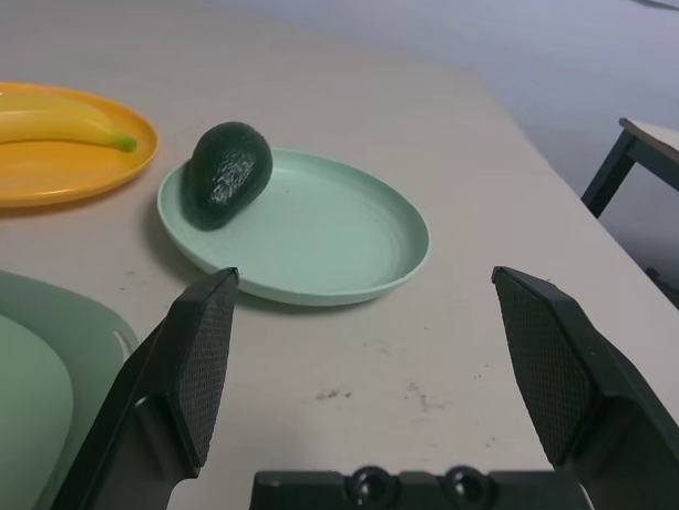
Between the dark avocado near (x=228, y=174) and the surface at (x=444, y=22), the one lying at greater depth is the surface at (x=444, y=22).
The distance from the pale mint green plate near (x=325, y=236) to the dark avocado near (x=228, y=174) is 8.2 cm.
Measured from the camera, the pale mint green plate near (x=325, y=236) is 31.7 cm away.
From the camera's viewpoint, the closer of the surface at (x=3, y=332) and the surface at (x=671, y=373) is the surface at (x=3, y=332).
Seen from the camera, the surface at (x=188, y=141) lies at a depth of 40.1 cm.
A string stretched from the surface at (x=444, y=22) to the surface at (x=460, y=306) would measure 83.8 cm.
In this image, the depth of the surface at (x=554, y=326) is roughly 9.4 cm.
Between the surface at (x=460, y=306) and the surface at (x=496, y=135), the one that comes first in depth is the surface at (x=460, y=306).
